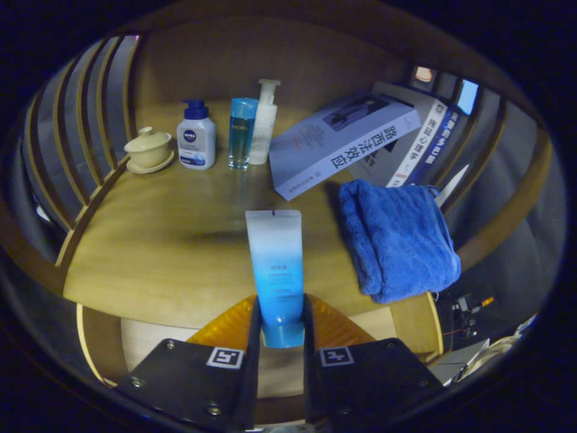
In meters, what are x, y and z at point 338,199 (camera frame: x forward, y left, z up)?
(0.323, -0.083, 0.033)

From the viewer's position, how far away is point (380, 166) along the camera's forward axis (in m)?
0.306

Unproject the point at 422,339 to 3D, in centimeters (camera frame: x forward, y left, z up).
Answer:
(19.7, -21.8, -22.3)

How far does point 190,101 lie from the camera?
20.8 cm

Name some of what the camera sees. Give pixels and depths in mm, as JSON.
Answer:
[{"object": "tube", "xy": [275, 264], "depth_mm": 118}]

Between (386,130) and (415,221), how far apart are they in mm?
145

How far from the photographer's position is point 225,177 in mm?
303

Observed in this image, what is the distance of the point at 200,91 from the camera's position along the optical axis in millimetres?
252

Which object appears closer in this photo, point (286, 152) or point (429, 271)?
point (429, 271)

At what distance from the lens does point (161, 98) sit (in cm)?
23.6

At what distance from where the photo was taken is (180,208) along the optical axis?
236 mm

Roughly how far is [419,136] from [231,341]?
1.080 feet

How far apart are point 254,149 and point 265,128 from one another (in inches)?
1.81

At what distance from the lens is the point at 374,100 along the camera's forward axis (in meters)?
0.252

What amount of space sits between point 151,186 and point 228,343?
0.291 metres

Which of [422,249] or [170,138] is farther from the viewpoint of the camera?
[170,138]

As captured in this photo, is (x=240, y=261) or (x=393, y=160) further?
(x=393, y=160)

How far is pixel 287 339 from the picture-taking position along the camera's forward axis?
0.108 meters
